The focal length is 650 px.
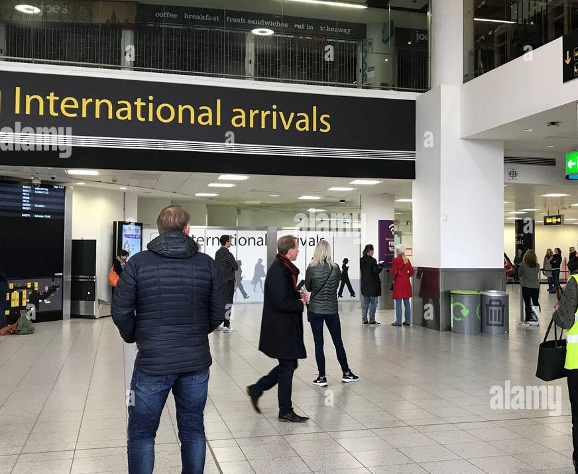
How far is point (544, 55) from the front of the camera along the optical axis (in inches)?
368

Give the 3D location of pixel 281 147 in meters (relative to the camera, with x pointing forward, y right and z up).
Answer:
(12.39, -0.14, 1.68)

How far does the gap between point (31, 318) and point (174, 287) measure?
11.0 metres

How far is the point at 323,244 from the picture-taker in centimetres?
661

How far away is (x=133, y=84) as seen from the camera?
11.8m

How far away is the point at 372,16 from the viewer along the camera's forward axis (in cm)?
1317

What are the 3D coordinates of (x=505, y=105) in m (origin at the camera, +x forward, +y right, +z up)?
(10.34, 3.47, 2.10)

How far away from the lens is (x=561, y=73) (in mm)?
8925

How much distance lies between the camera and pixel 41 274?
1368 cm

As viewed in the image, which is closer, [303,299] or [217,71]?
[303,299]

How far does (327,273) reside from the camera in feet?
22.0

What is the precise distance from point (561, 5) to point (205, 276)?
8112mm

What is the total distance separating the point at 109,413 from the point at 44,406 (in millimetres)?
755

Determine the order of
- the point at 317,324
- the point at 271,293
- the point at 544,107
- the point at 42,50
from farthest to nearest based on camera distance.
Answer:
the point at 42,50
the point at 544,107
the point at 317,324
the point at 271,293

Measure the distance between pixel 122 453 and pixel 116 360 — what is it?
443cm

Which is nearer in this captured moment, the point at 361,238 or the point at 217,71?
the point at 217,71

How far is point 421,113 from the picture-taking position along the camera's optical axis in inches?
498

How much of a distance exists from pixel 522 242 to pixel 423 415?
2803cm

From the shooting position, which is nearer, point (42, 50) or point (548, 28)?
point (548, 28)

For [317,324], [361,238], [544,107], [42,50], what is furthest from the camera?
[361,238]

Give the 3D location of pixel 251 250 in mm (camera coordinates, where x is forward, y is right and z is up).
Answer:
(18867, -1065, -406)

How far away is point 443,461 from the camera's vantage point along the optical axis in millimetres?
4448

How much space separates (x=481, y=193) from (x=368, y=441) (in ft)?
26.5
